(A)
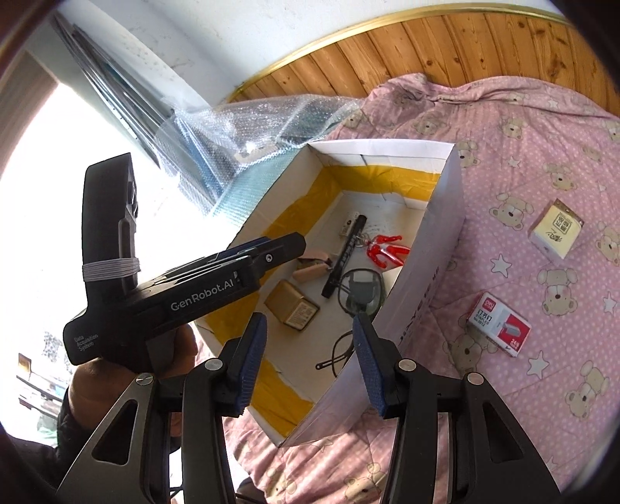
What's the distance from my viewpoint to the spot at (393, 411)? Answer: Close to 6.4 cm.
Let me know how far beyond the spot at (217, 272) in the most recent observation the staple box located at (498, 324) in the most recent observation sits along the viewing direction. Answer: My estimate is 5.7 cm.
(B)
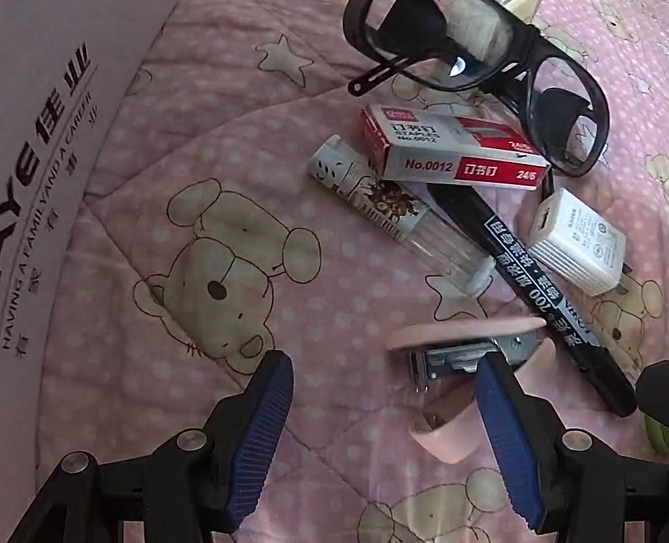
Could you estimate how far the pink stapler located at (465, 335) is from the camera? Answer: 14.5 cm or so.
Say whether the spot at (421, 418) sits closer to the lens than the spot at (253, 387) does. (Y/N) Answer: N
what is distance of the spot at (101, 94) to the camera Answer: The camera is 13.0 cm from the spot at (101, 94).
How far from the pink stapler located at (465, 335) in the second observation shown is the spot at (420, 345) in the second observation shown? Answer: About 1.8 cm, straight-line.
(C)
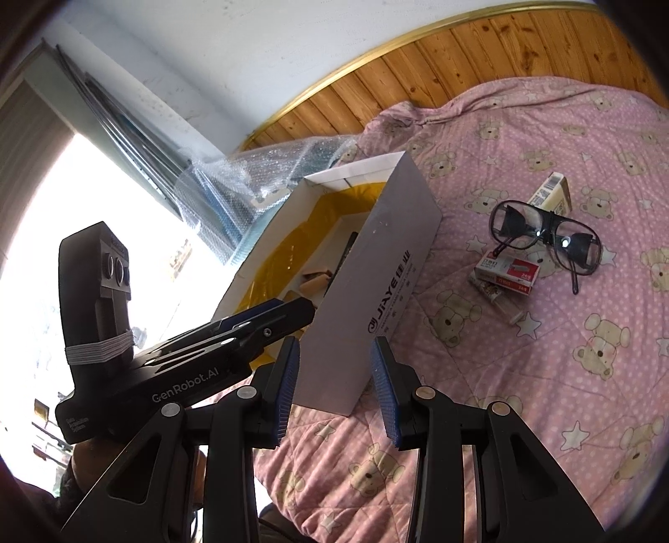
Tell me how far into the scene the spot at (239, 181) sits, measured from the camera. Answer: Around 86.2 cm.
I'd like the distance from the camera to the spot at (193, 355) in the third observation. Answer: It's about 10.1 cm away.
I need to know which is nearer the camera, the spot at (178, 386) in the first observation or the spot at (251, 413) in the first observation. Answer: It's the spot at (178, 386) in the first observation.
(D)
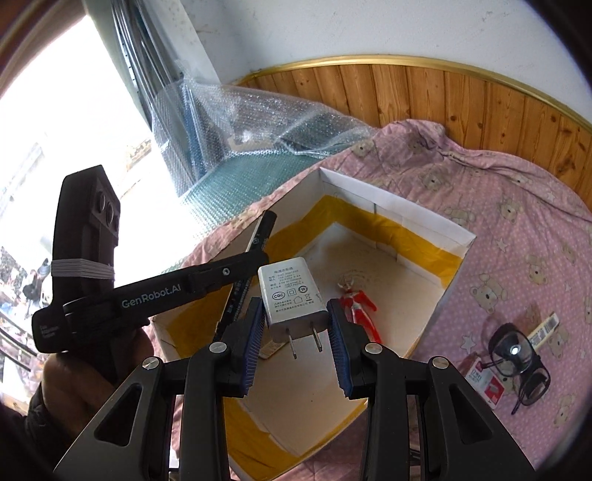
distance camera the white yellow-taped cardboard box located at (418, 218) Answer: Close to 22.2 cm.
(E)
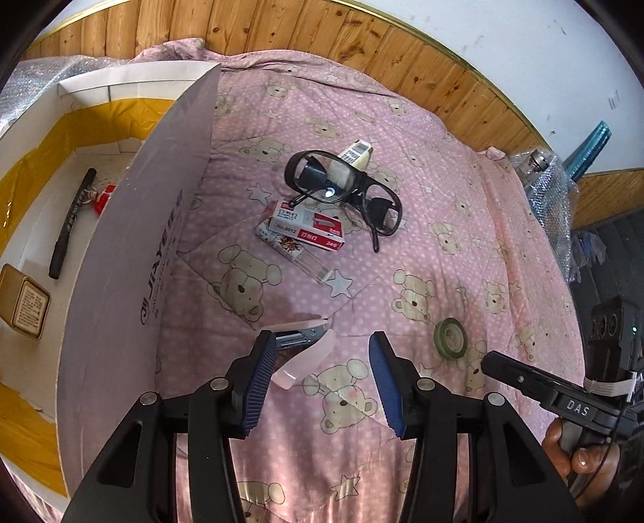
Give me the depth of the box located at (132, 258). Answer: 10.0 cm or so.
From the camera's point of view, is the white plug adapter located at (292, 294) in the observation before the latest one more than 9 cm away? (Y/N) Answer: Y
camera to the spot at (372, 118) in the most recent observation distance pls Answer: The camera is 41.7 cm from the spot at (372, 118) in the most recent observation.
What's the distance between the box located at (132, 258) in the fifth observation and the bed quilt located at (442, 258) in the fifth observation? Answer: My estimate is 32.9 cm.
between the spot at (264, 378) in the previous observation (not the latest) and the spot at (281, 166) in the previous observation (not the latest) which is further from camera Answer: The spot at (281, 166) in the previous observation (not the latest) is the more distant one.
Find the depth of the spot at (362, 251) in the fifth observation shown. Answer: Maybe 26.0 cm.
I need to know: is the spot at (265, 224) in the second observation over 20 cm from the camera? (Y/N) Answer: N
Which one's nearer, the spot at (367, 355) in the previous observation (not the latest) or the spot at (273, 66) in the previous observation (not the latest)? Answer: That's the spot at (367, 355) in the previous observation (not the latest).
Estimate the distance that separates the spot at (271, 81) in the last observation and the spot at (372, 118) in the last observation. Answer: ~21.2 cm
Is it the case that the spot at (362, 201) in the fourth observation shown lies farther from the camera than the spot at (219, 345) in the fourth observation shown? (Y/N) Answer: Y
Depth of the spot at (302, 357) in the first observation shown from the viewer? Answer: I'd say 30.0 cm.
